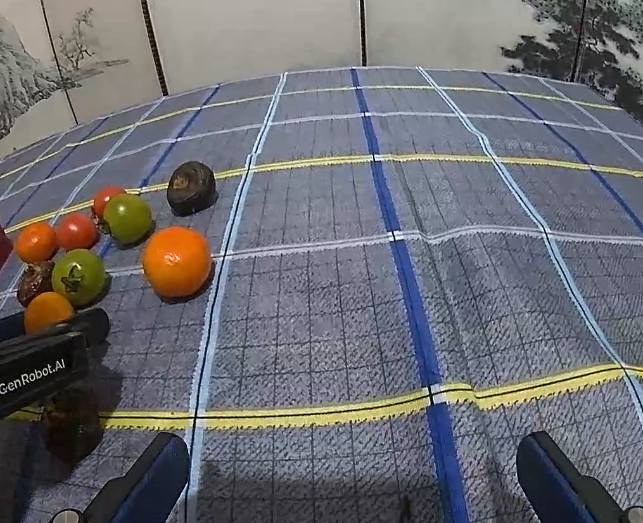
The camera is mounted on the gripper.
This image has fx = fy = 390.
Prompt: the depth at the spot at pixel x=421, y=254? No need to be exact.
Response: 219 mm

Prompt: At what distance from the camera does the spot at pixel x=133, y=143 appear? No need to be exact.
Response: 436 mm

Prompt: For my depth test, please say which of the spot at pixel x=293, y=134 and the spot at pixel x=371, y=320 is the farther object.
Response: the spot at pixel x=293, y=134

